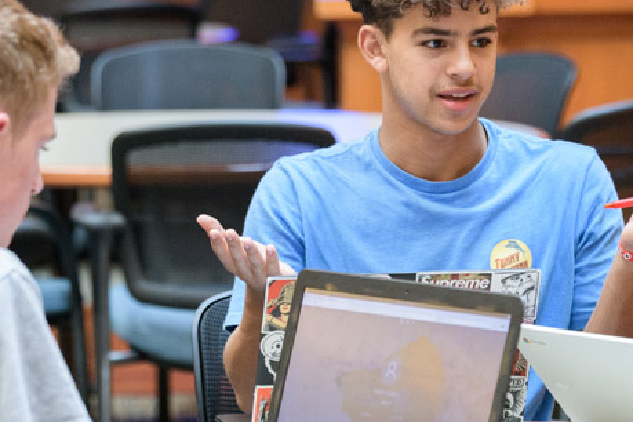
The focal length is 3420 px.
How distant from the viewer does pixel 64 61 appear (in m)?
3.40

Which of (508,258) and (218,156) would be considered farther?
(218,156)

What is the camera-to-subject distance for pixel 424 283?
3807 mm

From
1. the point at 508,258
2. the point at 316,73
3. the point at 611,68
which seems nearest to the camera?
the point at 508,258

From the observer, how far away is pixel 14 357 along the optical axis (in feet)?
9.97

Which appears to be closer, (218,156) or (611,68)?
(218,156)

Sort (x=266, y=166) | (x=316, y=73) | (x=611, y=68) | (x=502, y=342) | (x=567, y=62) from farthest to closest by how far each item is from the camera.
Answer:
(x=316, y=73) → (x=611, y=68) → (x=567, y=62) → (x=266, y=166) → (x=502, y=342)

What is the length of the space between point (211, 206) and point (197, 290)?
190 mm

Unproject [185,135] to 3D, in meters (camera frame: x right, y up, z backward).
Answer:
(-0.29, 0.16, -7.46)

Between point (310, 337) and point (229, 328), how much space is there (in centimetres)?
93

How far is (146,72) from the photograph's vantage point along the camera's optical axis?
10.3 meters

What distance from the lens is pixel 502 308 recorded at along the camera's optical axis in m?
3.63

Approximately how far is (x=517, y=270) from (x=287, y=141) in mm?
3399

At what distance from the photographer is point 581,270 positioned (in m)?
4.88

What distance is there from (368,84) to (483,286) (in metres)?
7.70

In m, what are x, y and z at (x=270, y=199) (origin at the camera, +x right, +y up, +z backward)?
(-0.06, 0.02, -4.85)

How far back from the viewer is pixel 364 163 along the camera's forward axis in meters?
4.94

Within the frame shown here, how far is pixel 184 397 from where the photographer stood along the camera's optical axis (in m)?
10.1

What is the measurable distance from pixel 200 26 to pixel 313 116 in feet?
17.4

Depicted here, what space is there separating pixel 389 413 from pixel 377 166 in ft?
3.99

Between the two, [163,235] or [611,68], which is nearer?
[163,235]

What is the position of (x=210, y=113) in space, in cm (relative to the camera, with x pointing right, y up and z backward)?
(-31, 28, -999)

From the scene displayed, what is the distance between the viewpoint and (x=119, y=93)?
1031cm
